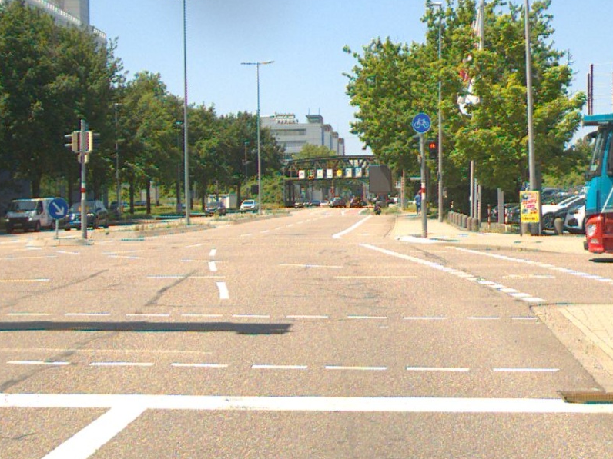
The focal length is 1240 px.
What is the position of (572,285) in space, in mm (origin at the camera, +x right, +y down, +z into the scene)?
(4086, 829, 18841)

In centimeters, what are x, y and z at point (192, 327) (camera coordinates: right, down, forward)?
(-123, 101, 1385)

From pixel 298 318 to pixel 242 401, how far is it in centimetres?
560

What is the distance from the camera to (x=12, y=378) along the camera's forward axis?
1030 centimetres

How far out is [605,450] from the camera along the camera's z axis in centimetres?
724

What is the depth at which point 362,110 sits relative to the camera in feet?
237

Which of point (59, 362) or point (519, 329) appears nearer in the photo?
point (59, 362)

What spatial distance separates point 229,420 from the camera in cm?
837

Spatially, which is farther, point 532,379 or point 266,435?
point 532,379

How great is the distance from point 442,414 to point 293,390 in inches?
57.2

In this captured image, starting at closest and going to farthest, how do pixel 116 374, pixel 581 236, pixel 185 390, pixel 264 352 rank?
pixel 185 390
pixel 116 374
pixel 264 352
pixel 581 236

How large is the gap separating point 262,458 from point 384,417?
143cm

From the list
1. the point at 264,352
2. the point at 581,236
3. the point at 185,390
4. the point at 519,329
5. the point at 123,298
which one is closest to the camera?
the point at 185,390

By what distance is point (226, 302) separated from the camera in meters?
16.8

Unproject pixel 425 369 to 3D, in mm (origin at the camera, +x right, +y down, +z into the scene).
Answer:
(1008, 1130, 10523)

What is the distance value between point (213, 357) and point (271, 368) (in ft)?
2.85

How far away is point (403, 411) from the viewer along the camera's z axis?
867 cm

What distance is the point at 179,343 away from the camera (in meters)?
12.3

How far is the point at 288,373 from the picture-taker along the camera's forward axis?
34.0 feet

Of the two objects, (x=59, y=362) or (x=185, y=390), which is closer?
(x=185, y=390)

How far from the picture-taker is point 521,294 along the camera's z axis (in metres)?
17.6

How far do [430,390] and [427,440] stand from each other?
5.64ft

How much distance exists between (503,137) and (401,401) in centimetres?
3025
